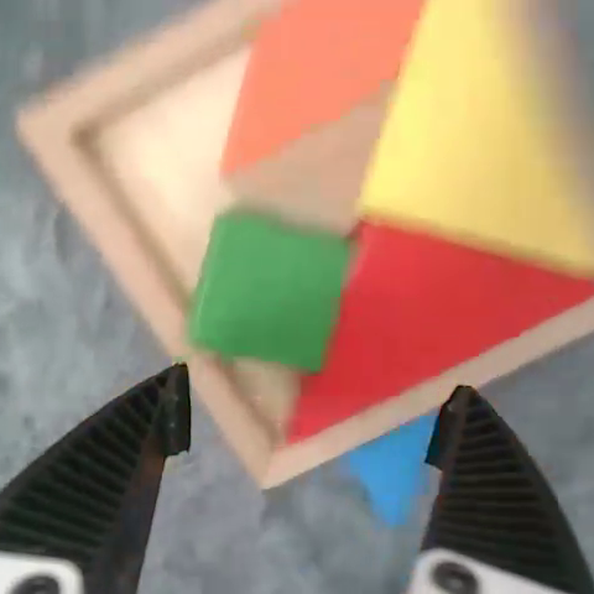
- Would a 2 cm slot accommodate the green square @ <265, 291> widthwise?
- Nope
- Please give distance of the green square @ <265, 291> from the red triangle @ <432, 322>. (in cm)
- 5 cm
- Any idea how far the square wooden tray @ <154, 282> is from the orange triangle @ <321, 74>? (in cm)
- 7 cm
